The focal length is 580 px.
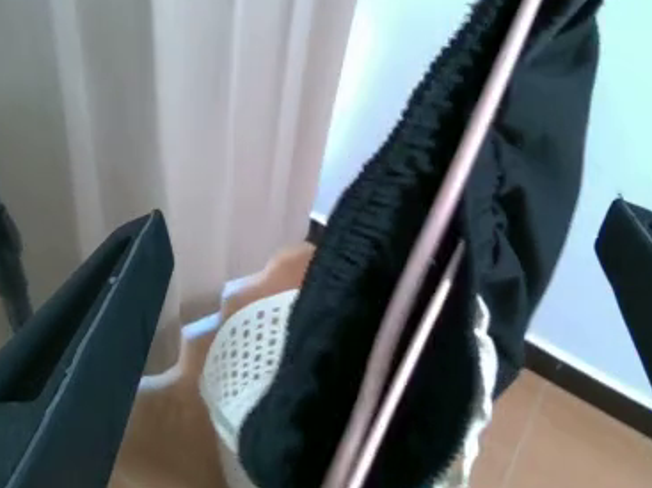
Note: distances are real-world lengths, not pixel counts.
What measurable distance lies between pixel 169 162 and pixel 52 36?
1.006ft

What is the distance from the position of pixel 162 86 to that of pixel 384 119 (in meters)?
0.557

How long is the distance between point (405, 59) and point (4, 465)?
3.825 ft

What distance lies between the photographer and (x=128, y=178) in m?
0.887

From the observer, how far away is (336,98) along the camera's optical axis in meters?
1.308

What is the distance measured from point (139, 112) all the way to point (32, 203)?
0.194m

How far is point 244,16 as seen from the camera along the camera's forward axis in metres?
0.919

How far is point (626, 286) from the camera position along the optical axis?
15.5cm

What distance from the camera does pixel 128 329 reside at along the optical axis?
142mm

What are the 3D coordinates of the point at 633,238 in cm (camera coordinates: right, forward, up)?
(8.3, 15.1, 0.1)

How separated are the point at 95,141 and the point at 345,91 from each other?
2.088ft

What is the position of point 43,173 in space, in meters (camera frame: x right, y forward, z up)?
(-0.370, 0.761, 0.093)

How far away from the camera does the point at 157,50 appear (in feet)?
2.669

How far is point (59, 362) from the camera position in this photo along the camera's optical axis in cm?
11.9

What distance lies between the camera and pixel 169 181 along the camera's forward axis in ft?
3.193

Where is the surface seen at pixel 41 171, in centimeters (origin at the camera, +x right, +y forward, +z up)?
(-37.0, 75.7, 9.5)

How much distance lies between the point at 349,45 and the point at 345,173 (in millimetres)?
314

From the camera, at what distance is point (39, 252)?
824 millimetres
